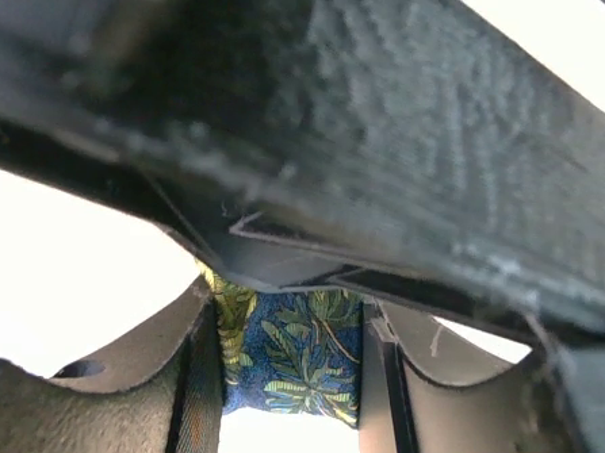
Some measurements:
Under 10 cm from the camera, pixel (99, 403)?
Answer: yep
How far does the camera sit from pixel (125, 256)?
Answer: 15.5 cm
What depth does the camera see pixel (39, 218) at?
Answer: 14.9 cm
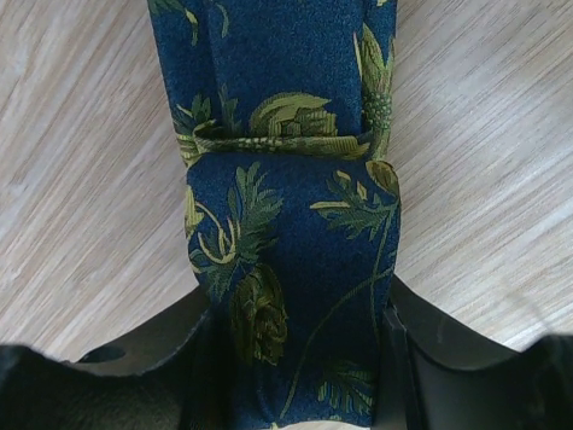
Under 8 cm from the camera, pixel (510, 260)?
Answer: nope
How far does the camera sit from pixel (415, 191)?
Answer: 13.4 cm
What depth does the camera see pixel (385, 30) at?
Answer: 10.1 cm
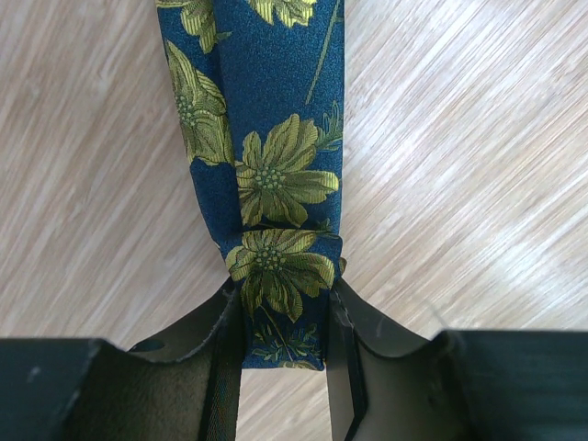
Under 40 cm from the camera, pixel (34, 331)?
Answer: yep
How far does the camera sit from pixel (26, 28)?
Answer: 10.5 cm
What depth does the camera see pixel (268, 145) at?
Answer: 11.4 cm
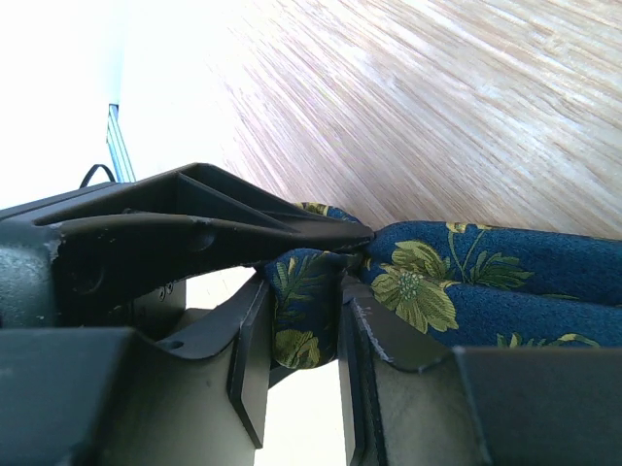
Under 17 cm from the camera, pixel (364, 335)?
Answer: yep
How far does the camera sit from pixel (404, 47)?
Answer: 14.5 cm
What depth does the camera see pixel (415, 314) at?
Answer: 12.3 cm
